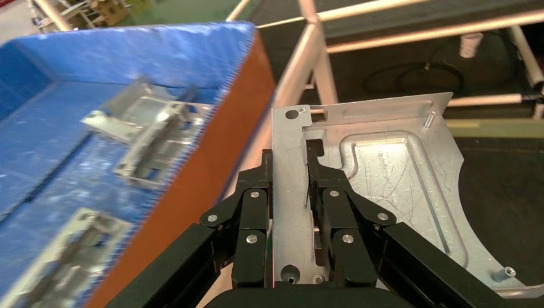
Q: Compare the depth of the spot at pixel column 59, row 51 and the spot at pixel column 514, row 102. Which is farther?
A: spot at pixel column 514, row 102
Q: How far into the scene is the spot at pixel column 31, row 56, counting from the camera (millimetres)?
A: 491
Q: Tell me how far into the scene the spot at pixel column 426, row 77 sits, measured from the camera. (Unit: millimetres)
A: 1156
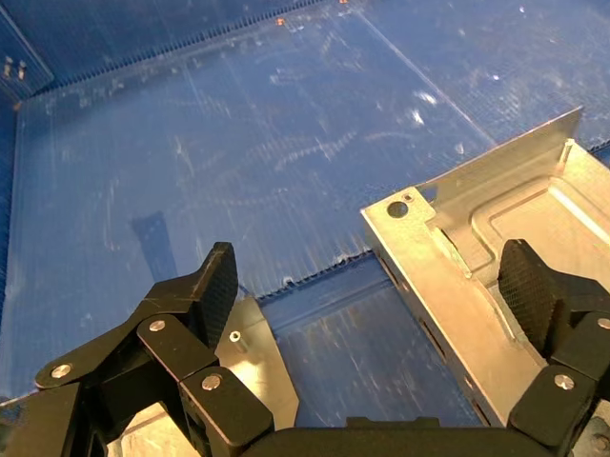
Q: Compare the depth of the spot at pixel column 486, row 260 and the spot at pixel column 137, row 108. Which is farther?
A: spot at pixel column 137, row 108
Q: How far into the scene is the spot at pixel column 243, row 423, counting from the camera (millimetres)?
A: 76
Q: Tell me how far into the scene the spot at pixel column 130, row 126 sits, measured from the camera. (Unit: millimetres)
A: 258
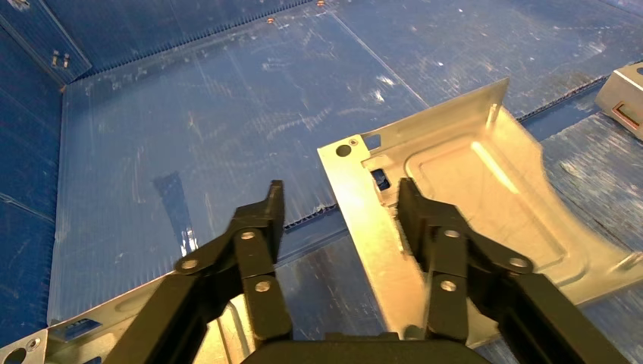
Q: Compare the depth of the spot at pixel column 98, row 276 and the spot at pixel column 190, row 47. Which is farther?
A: spot at pixel column 190, row 47
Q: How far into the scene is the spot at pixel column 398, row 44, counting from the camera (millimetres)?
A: 263
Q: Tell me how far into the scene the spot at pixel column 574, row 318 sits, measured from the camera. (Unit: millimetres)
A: 83
